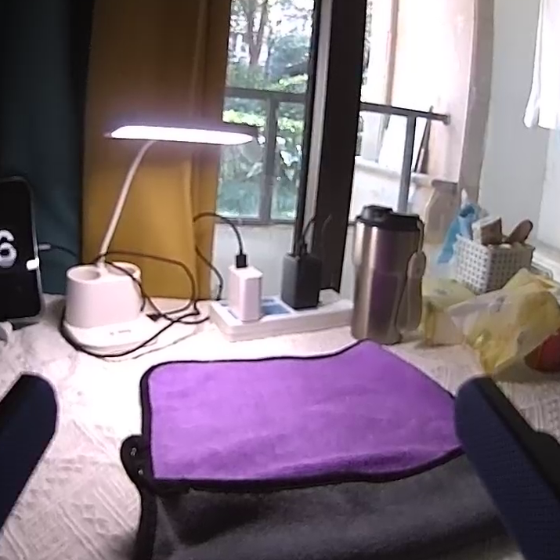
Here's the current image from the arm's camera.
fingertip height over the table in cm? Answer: 18.8
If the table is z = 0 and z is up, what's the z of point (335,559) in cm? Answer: 1.8
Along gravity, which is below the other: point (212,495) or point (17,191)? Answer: point (212,495)
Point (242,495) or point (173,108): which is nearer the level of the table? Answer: point (242,495)
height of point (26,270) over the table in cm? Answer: 6.1
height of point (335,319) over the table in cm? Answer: 0.0
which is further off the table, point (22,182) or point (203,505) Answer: point (22,182)
